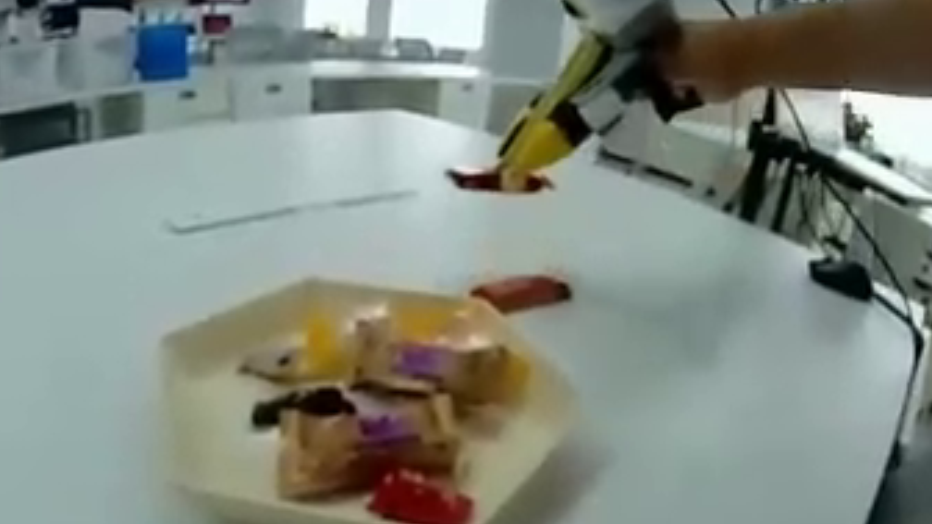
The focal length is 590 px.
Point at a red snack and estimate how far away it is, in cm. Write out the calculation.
Location: (409, 500)
Edges: (378, 488), (470, 518)
Size in pixels = √((470 − 378)² + (518 − 488)²) = 97 px
Actual size ≈ 4.0 cm
Depth = focal length × actual size ÷ size in pixels = 590 × 4.0 ÷ 97 = 24.3 cm
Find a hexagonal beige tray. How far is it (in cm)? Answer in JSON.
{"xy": [226, 461], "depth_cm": 26.2}
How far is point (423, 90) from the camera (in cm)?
306.9
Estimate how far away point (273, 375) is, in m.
0.32
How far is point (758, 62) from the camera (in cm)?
32.7
